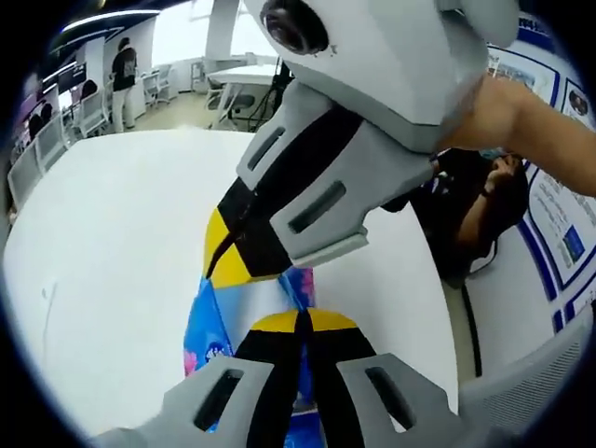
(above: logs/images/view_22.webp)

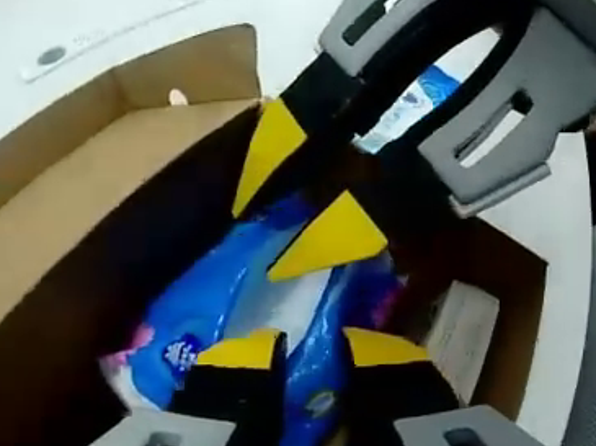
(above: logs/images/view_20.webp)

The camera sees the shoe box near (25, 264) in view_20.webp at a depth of 0.10 m.
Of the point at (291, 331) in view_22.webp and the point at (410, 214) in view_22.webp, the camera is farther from the point at (410, 214) in view_22.webp.
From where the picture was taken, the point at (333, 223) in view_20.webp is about 0.10 m away.
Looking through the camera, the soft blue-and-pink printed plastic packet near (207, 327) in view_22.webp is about 0.10 m away.
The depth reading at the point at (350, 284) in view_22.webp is 0.21 m.
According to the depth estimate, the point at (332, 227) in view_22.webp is 0.07 m from the camera.
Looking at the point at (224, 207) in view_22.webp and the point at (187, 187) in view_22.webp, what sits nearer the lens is the point at (224, 207) in view_22.webp.
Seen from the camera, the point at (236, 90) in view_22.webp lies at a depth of 1.59 m.
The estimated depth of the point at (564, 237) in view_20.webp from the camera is 0.25 m.
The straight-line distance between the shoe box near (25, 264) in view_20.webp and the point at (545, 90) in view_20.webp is 0.18 m.
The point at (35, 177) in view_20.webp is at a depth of 0.19 m.
